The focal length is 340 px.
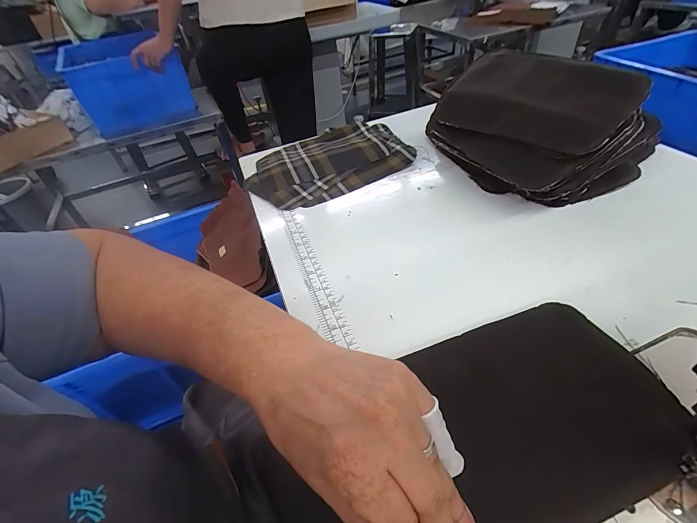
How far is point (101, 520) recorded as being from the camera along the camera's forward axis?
0.573 feet

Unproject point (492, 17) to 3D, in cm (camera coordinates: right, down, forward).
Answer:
(68.6, -116.3, 161.9)

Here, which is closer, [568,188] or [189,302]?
[189,302]

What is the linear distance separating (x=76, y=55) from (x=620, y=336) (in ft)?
6.059

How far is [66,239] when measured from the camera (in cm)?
27.2

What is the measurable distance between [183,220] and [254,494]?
2.098ft

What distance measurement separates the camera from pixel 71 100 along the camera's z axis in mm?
1236

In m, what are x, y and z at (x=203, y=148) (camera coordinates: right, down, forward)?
(-1.082, -0.842, 2.532)

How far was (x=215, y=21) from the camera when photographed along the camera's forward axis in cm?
93.7

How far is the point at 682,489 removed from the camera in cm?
19.4

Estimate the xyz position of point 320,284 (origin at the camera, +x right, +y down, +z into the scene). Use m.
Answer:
(-0.028, 0.023, 0.343)

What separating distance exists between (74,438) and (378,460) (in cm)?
16.2

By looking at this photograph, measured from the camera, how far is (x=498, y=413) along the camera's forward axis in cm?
23.1

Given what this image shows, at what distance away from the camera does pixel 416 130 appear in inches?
23.42

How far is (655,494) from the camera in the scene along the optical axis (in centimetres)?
19.4

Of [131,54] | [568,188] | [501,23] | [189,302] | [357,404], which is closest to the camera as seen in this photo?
[357,404]

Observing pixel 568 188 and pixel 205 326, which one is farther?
pixel 568 188

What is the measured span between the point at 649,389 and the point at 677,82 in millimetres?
858

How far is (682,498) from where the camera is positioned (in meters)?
0.191

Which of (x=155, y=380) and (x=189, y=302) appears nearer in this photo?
(x=189, y=302)

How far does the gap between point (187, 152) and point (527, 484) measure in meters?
2.900

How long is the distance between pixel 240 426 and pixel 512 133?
1.421ft

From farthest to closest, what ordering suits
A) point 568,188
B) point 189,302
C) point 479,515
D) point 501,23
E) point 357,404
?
point 501,23 > point 568,188 > point 189,302 > point 479,515 > point 357,404
